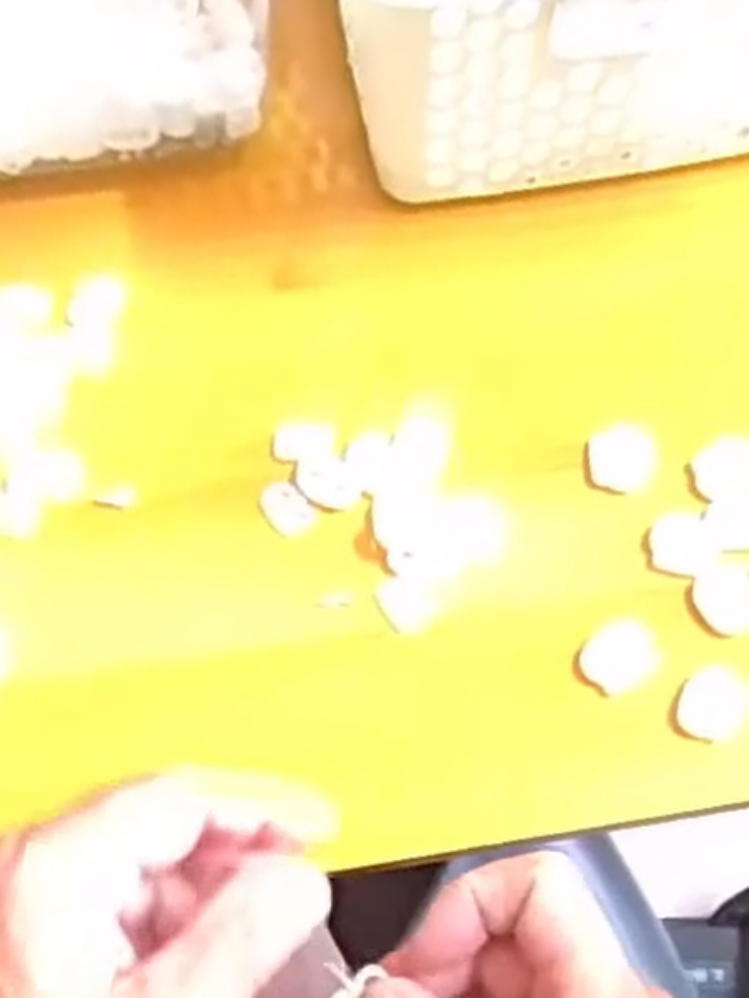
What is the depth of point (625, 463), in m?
0.43
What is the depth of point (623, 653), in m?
0.41
